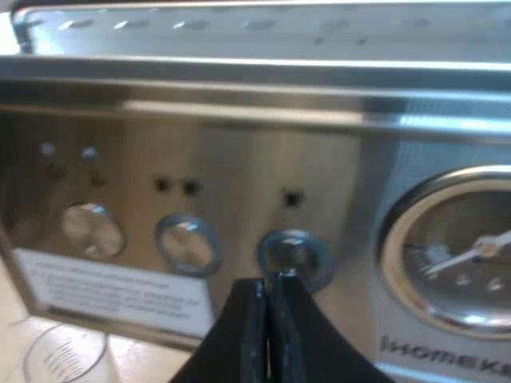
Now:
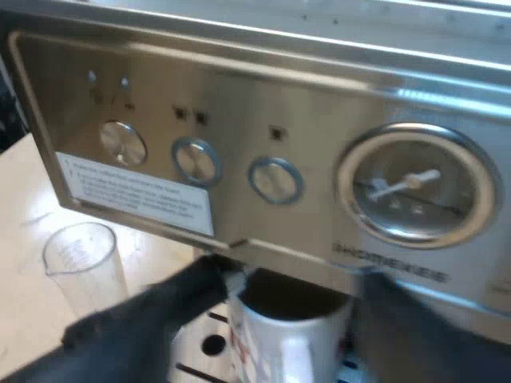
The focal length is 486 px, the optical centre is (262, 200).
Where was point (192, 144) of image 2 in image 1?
[179, 224]
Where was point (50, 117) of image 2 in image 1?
[3, 207]
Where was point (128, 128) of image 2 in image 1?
[98, 210]
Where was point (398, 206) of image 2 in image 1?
[467, 282]
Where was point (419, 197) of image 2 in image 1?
[497, 267]
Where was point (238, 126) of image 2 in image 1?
[238, 193]
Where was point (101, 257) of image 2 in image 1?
[91, 365]
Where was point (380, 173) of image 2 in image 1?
[439, 239]
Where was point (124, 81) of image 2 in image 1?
[89, 151]
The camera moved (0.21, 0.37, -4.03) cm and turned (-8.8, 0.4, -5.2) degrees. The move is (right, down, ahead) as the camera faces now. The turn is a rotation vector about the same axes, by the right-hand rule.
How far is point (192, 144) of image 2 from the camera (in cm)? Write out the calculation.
In image 1: (179, 224)
Lens distortion: small
Without the rotation = (179, 224) rotated by (8.8, -0.4, 5.2) degrees = (177, 141)
Parallax in x = 177 − 192 = -15 px
Pixels from centre = 177 − 262 = -85 px
Depth = (focal length × move right − pixels from centre × move ahead) / parallax = (486 × 0.21 − (-85) × (-4.03)) / (-15) = (102.06 − 342.55) / (-15) = -240.49 / (-15) = 16.0 cm
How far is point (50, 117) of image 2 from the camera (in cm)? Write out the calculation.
In image 1: (3, 207)
Lens distortion: small
Without the rotation = (3, 207) rotated by (8.8, -0.4, 5.2) degrees = (-1, 108)
Parallax in x = -1 − 50 = -51 px
Pixels from centre = -1 − 262 = -263 px
Depth = (focal length × move right − pixels from centre × move ahead) / parallax = (486 × 0.21 − (-263) × (-4.03)) / (-51) = (102.06 − 1059.89) / (-51) = -957.83 / (-51) = 18.8 cm
